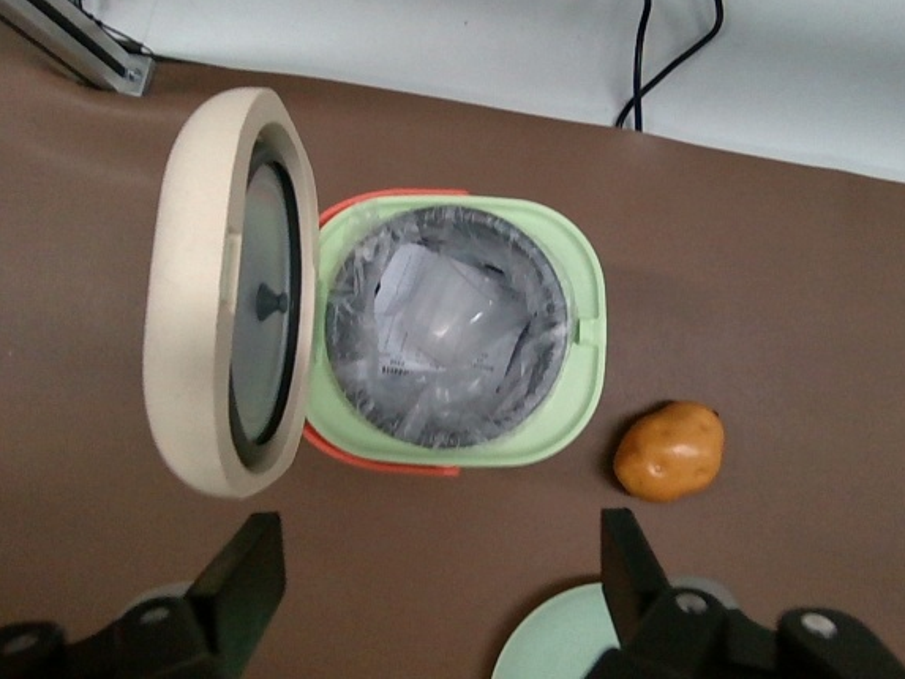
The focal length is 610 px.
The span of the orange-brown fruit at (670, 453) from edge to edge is 8.9 cm.
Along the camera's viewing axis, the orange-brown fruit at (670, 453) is 46.1 cm out.
